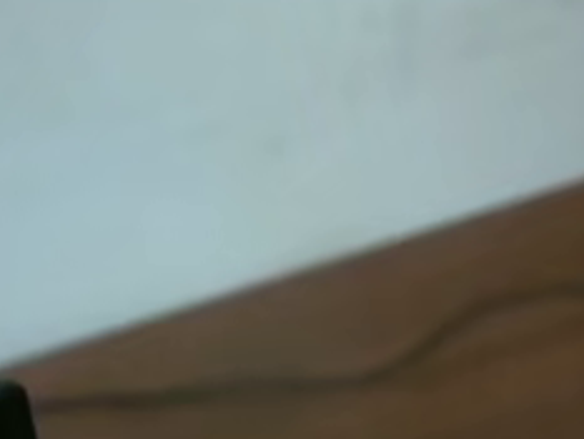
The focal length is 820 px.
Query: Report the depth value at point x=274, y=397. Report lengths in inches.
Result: 19.1
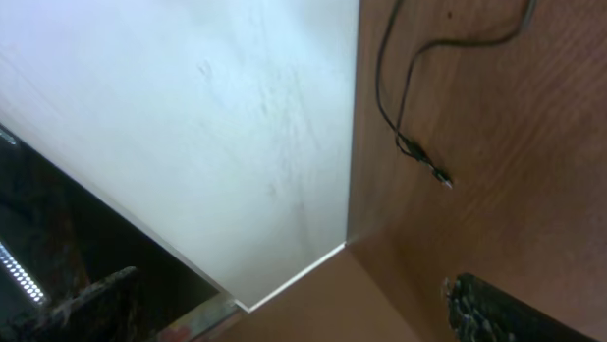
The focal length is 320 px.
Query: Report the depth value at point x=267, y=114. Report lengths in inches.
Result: 16.9
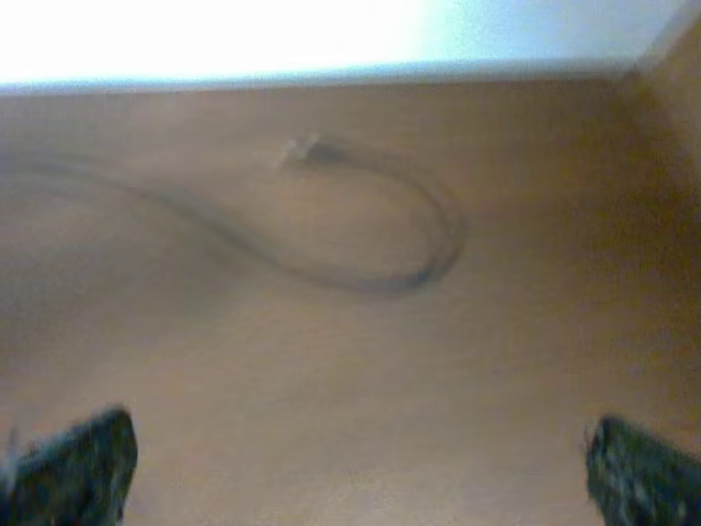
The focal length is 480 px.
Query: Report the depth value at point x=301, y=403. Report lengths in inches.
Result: 11.1
